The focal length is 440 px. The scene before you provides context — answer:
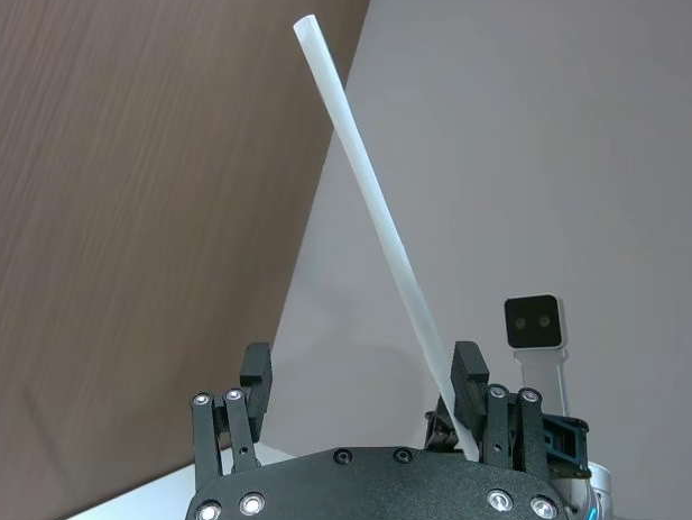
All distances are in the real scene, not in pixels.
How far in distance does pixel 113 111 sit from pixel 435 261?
0.576m

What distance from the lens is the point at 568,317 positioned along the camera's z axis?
73.6 cm

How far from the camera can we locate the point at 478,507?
0.391ft

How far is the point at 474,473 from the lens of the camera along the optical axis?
12.8 centimetres

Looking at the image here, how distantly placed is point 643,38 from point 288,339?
0.854 m

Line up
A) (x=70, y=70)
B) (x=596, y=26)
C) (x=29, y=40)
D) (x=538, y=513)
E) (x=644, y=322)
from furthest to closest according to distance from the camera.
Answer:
(x=596, y=26) → (x=644, y=322) → (x=70, y=70) → (x=29, y=40) → (x=538, y=513)

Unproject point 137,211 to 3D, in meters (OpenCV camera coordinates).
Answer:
(-0.227, -0.053, 0.479)

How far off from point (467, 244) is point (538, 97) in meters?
0.306

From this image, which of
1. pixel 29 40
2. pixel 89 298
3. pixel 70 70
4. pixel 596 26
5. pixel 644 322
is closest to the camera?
pixel 29 40

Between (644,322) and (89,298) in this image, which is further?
(644,322)

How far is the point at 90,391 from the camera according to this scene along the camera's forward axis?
0.474 metres

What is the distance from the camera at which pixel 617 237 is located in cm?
73.3

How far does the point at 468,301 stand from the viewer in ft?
2.593

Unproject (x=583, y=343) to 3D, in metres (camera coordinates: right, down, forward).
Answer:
(0.393, 0.137, 0.722)

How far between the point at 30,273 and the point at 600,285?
2.559ft

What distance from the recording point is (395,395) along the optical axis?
811 mm

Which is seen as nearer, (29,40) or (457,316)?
(29,40)

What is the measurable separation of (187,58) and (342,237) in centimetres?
46.7

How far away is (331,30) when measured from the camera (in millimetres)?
832

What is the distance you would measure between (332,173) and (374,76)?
224mm

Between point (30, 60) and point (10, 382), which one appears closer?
point (30, 60)

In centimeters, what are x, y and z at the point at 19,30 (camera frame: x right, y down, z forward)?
(-24.7, -17.3, 33.3)

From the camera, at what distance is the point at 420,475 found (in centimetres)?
12.8
